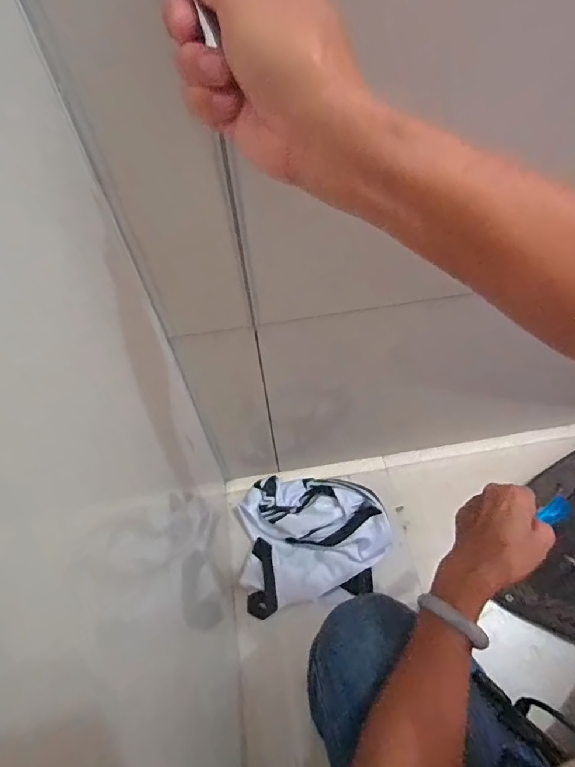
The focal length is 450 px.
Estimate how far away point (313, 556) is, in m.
0.686
